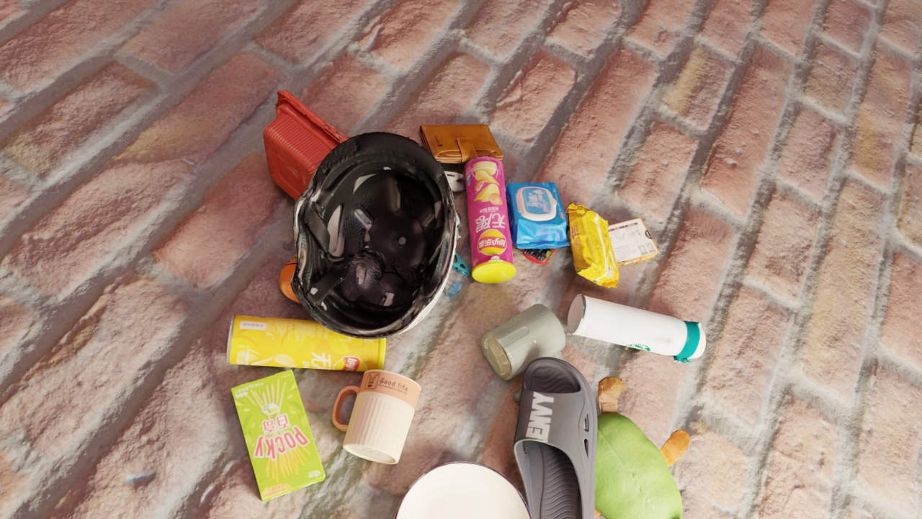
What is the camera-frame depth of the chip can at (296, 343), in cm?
93.3
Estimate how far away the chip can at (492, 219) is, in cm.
111.1
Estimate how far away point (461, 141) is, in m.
1.16
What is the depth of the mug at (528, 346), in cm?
101.5
